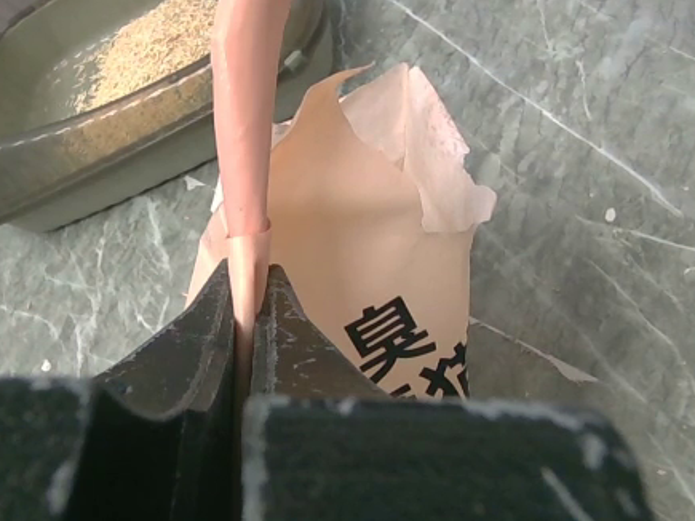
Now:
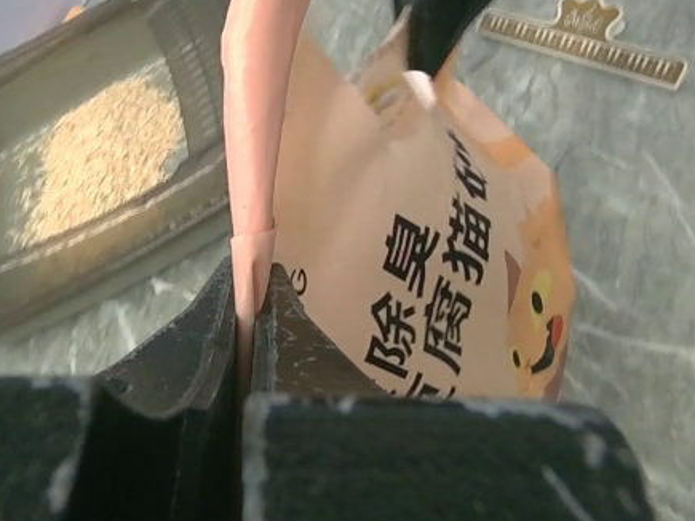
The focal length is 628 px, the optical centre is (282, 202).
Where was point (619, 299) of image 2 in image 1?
[685, 205]
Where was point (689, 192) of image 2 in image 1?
out of view
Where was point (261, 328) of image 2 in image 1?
on the gripper
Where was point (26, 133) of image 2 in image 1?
[88, 41]
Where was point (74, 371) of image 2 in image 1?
[100, 261]
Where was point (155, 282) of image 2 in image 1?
[188, 179]
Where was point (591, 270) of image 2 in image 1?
[656, 174]
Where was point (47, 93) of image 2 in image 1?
[110, 1]
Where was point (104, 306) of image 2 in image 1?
[136, 201]
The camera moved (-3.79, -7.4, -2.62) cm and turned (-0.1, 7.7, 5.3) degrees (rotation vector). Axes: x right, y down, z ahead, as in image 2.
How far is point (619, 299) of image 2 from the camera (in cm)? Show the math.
Same point in image 1: (685, 205)
Lens distortion: small
Corrected for the turn = (685, 205) rotated by (0.1, -7.7, -5.3) degrees = (573, 173)
Parallax in y = 173 - 299 = -126 px
Pixels from centre = 173 - 202 = -29 px
Depth = (focal length · move down - pixels from centre · move ahead) / parallax = (628 · (-7.4) - (-29) · (-2.62)) / (-126) = (-4647.2 - 75.98) / (-126) = -4723.18 / (-126) = 37.5 cm
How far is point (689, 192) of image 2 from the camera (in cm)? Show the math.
Same point in image 1: out of view, so can't triangulate
Depth ≈ 38.0 cm
